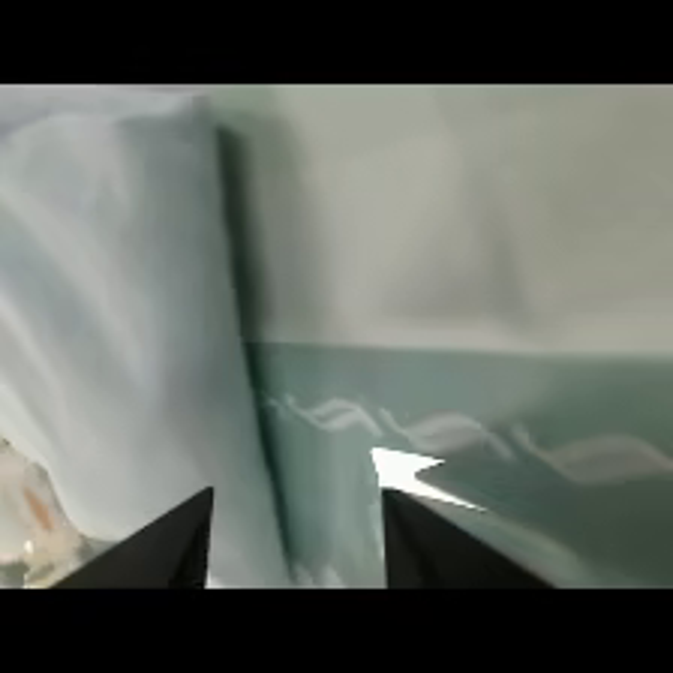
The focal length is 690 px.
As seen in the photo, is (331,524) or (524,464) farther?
(331,524)

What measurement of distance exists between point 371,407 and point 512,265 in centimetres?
6.4

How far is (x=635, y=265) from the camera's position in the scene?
11.0 cm

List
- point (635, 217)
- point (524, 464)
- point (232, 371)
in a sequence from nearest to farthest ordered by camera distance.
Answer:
point (635, 217) < point (524, 464) < point (232, 371)

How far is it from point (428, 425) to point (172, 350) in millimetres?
82

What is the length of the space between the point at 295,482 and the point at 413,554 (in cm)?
7.1

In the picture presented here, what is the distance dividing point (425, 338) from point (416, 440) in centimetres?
3.1

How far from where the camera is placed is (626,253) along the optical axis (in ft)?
0.362

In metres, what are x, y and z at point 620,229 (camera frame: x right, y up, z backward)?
(0.052, 0.023, -0.110)

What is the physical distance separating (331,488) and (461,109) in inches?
4.86

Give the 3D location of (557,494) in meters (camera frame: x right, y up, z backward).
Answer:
(0.056, -0.025, -0.145)

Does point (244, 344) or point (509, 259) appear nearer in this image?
point (509, 259)

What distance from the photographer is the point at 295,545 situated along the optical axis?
248 millimetres

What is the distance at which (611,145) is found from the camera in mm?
106

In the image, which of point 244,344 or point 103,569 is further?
point 244,344

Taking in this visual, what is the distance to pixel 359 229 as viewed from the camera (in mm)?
155

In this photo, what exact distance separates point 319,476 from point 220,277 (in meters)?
0.068

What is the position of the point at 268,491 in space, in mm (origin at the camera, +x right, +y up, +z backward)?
(-8, -41, -238)

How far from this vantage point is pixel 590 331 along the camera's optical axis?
12.1 cm

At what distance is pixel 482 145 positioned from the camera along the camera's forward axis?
0.402 feet

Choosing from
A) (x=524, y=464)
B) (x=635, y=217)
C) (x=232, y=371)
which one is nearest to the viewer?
(x=635, y=217)

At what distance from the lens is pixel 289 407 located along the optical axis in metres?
0.212

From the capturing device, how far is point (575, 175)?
11.2 centimetres
